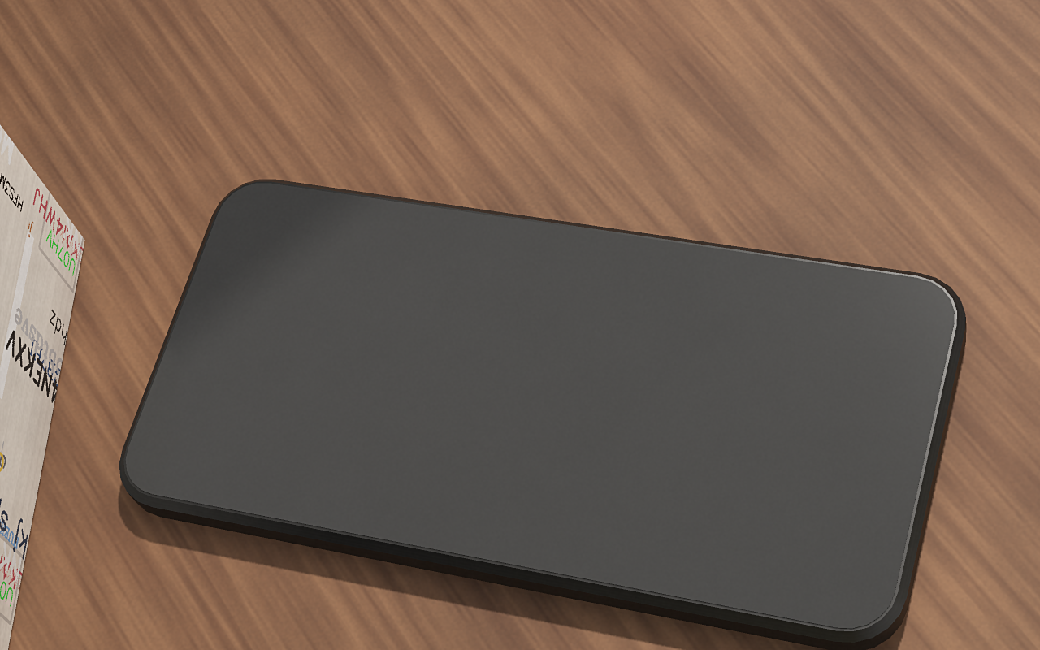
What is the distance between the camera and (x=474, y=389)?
0.431m

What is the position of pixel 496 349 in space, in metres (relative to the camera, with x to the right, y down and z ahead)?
(-0.005, 0.005, 0.435)

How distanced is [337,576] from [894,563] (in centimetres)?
10.5

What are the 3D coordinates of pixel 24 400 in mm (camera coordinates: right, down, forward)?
(-98, 15, 444)

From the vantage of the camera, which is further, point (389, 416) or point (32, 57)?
point (32, 57)

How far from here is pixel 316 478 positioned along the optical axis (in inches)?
16.90

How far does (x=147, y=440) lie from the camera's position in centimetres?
44.1

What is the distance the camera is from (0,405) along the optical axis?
0.434 meters

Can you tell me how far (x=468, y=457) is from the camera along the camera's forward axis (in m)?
0.425

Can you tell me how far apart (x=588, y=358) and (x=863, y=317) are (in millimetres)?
52

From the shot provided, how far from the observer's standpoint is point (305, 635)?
1.389 feet

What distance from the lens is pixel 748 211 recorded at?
447mm

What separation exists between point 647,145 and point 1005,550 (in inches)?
4.45

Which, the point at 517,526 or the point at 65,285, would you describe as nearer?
the point at 517,526

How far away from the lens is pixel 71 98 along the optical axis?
496 millimetres

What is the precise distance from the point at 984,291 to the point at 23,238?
188 mm

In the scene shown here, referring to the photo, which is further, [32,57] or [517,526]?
[32,57]
